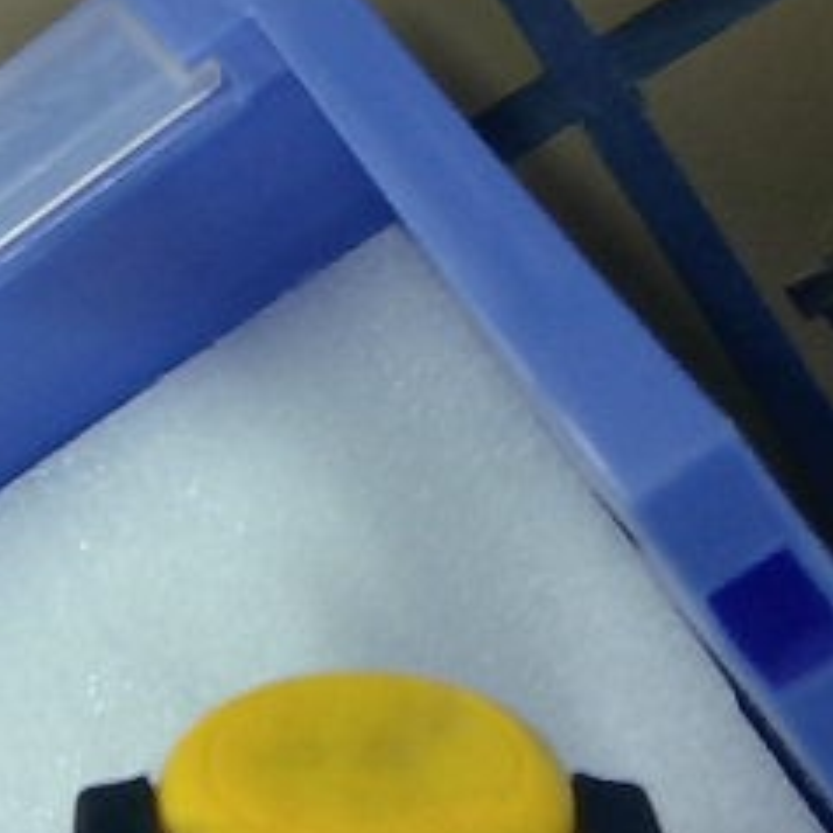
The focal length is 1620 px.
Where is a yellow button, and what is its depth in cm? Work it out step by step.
Location: (365, 813)
Edges: (162, 820), (572, 820)
Apparent size = 572 - 162 = 410 px
True size ~ 3.7 cm
Distance from the camera = focal length * true size / apparent size = 1620 * 3.7 / 410 = 14.6 cm
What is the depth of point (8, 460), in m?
0.259
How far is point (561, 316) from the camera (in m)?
0.160
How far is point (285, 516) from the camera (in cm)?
25.1
